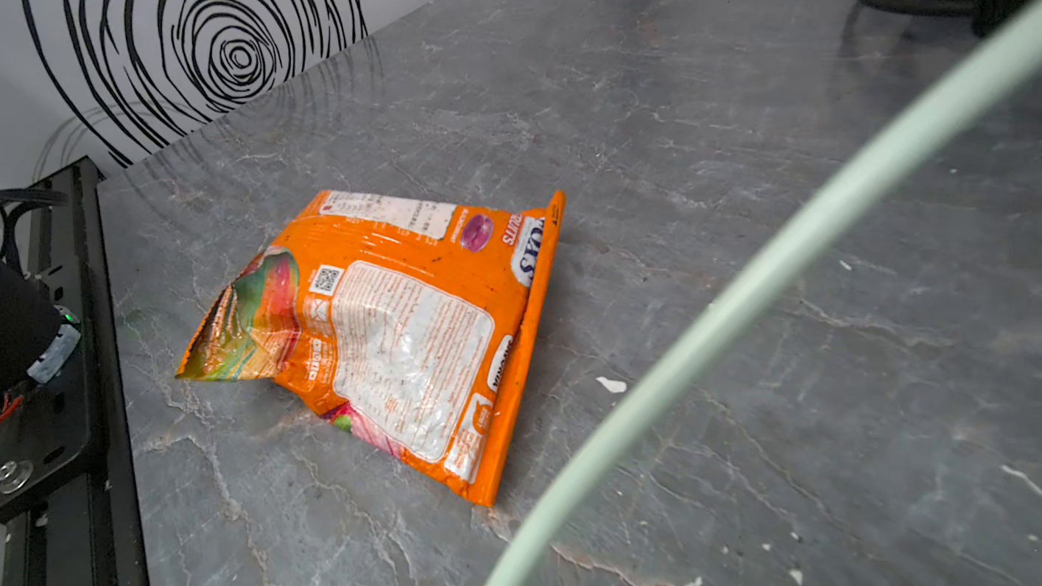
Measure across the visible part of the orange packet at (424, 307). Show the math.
Physical size ≈ 12.2 cm
Edge pixels: (271, 243), (532, 353)
Size in the image = √((532 − 271)² + (353 − 243)²) = 283 px
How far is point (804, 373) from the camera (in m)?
0.175
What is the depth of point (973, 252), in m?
0.186
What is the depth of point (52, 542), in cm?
21.6
